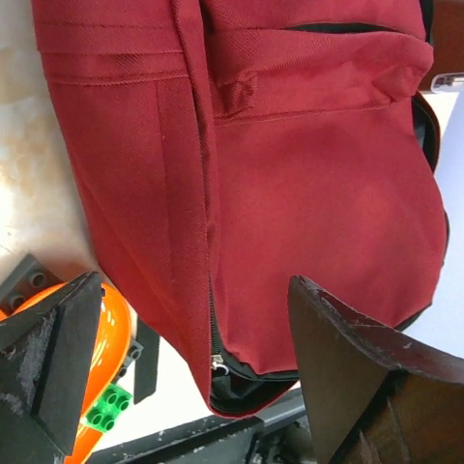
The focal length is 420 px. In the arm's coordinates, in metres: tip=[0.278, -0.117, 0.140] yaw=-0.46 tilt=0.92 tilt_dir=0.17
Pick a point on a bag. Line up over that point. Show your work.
Bag: pixel (234, 105)
Where the gripper would land: (25, 207)
Gap right in the image ~ 0.087 m
Gap up in the image ~ 0.053 m
Image right, in the arm's axes = (cos(yaw), sin(yaw)) = (cos(-0.46), sin(-0.46)) = (0.896, -0.444)
Image up, in the arm's axes = (-sin(yaw), cos(yaw)) = (0.444, 0.896)
Move = gap right * image right + gap up * image up = 0.087 * (0.896, -0.444) + 0.053 * (0.444, 0.896) = (0.101, 0.009) m
New position = tip + move = (0.278, -0.117) + (0.101, 0.009) = (0.379, -0.108) m
Distance to move = sqrt(0.101**2 + 0.009**2) = 0.101 m
Lined up already (within 0.02 m)? 0.101 >= 0.02, so no
